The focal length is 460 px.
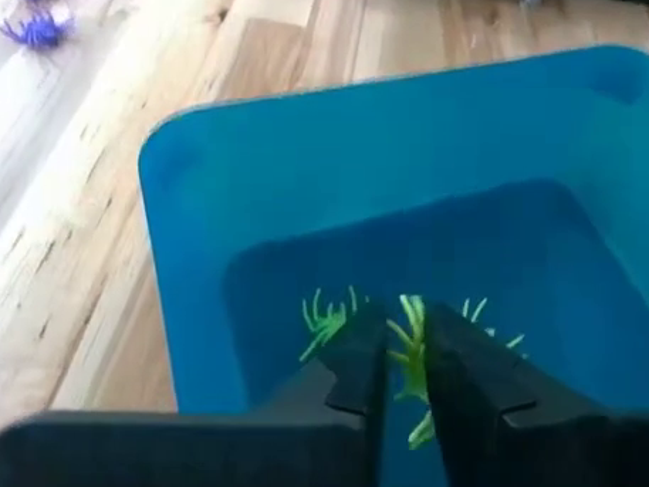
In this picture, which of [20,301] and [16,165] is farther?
[16,165]

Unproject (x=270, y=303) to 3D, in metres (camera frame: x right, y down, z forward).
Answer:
(-0.020, 0.023, 0.177)

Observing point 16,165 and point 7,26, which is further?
point 7,26

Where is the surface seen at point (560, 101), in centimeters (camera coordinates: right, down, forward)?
(9.2, -5.6, 17.2)

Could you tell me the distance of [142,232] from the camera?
192 millimetres

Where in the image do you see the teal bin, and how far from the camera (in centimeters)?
(334, 169), 16.9 centimeters

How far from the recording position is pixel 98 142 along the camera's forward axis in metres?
0.214

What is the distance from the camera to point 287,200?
176 mm

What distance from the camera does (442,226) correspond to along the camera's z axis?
0.644 feet

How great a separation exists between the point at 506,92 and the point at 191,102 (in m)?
0.148

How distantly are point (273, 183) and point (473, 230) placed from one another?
0.089 meters

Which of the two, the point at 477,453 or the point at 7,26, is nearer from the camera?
the point at 477,453

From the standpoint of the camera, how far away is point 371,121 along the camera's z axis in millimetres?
155

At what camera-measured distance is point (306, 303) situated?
0.177 metres

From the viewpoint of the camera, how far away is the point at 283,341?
0.554 feet

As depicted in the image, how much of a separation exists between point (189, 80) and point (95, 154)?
6.0cm

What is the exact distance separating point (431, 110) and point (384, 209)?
0.051m

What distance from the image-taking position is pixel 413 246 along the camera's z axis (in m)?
0.191
